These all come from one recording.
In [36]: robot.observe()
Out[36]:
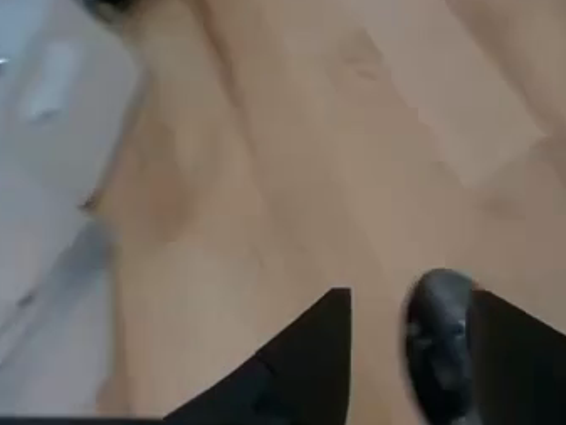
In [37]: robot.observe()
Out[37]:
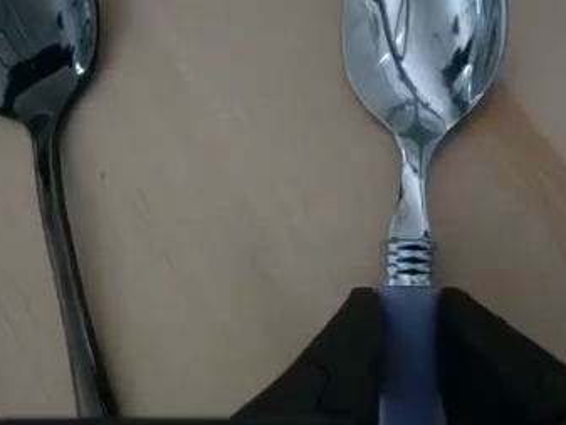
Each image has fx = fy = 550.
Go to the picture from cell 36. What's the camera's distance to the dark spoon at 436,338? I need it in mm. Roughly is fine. 184
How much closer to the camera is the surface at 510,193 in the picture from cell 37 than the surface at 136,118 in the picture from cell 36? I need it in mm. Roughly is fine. 297
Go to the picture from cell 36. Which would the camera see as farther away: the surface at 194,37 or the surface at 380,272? surface at 194,37
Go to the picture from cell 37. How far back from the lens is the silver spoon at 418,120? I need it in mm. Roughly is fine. 97
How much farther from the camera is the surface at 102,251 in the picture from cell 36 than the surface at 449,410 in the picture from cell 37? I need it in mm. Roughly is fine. 266
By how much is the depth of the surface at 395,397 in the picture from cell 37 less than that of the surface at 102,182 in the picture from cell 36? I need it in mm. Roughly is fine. 290
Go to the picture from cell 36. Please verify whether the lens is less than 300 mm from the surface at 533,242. yes
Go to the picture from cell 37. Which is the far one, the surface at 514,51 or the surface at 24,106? surface at 24,106
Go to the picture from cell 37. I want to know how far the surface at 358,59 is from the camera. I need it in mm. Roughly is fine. 101
